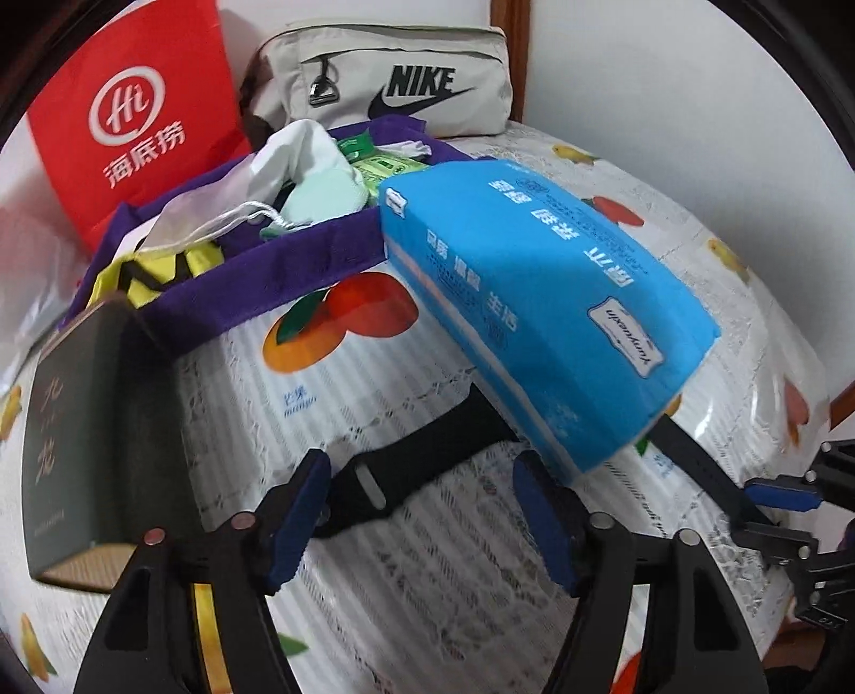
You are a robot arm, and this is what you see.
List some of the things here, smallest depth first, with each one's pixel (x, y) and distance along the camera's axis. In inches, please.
- blue tissue pack: [580, 334], 3.5 in
- purple fabric storage box: [256, 277], 5.9 in
- white drawstring pouch: [303, 151], 7.2 in
- green plastic packet: [374, 169], 8.1 in
- green plastic packet: [355, 149], 8.9 in

